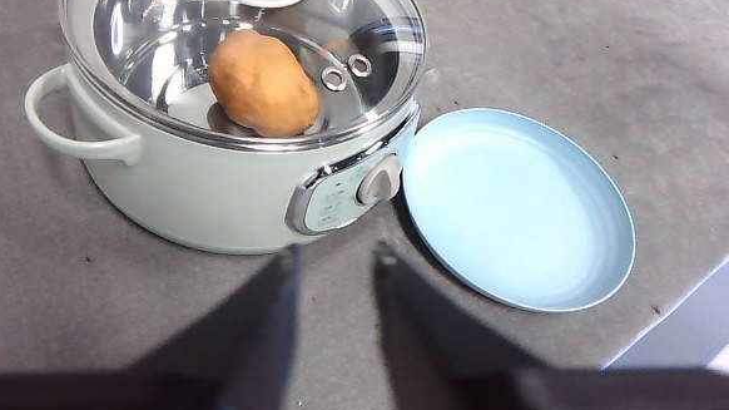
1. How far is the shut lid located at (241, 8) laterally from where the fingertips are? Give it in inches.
2.4 inches to the left, more or less.
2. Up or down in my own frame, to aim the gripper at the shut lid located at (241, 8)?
Shift up.
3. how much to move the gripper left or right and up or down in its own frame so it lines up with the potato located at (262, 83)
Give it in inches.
Shift 2.0 inches to the left and 1.0 inches down.
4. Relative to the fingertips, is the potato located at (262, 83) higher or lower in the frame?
The potato located at (262, 83) is higher in the frame.
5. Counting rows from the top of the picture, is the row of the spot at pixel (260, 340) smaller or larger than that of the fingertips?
The row number is larger for the spot at pixel (260, 340).
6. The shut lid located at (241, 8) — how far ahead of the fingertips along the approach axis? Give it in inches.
That'd be 9.9 inches.
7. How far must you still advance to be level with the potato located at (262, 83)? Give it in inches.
The potato located at (262, 83) is 10.5 inches ahead.
